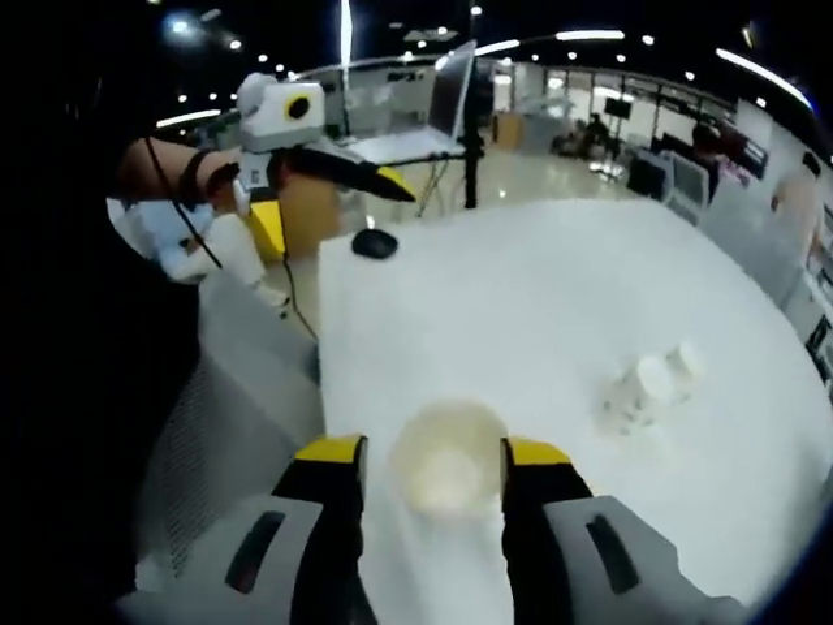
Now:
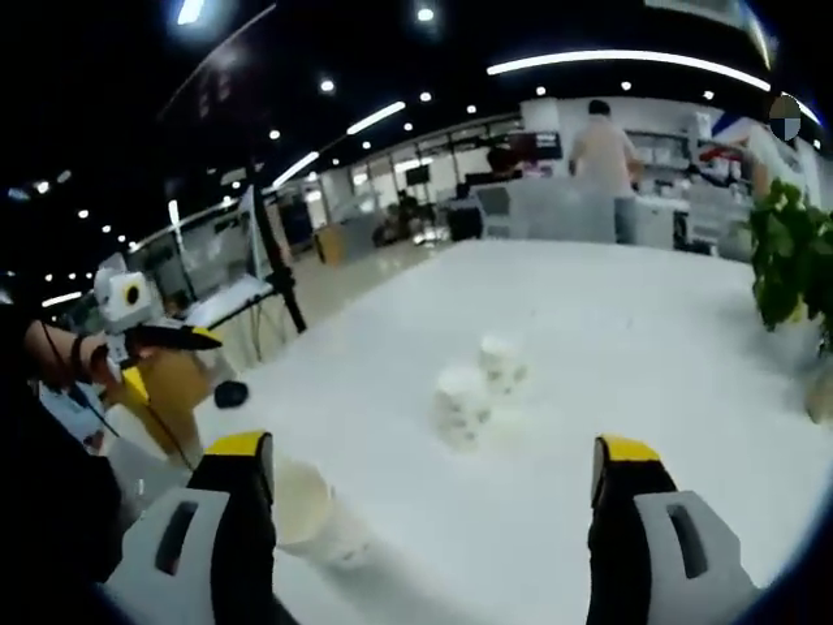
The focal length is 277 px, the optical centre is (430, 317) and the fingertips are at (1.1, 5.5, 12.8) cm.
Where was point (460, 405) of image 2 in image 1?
[645, 404]
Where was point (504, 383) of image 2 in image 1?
[675, 397]
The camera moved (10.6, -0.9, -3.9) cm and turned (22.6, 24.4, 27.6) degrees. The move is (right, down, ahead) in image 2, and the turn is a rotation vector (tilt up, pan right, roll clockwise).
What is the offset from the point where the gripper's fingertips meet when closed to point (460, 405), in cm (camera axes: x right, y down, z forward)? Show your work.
Same point in image 1: (645, 404)
Lens distortion: too large to triangulate
Depth ≈ 25.7 cm
Right of the camera ≈ 2.8 cm
Down from the camera ≈ 8.5 cm
From the fingertips = (right, down, depth) - fingertips = (2.8, 8.5, 25.7) - (1.1, 5.5, 12.8) = (1.7, 3.0, 12.9) cm
Would the fingertips close on that exact spot? no
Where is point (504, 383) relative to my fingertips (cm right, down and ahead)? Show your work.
Same point in image 1: (675, 397)
Lens distortion: too large to triangulate
Depth ≈ 30.6 cm
Right of the camera ≈ 8.5 cm
Down from the camera ≈ 7.6 cm
From the fingertips = (right, down, depth) - fingertips = (8.5, 7.6, 30.6) - (1.1, 5.5, 12.8) = (7.4, 2.1, 17.8) cm
Would the fingertips close on that exact spot? no
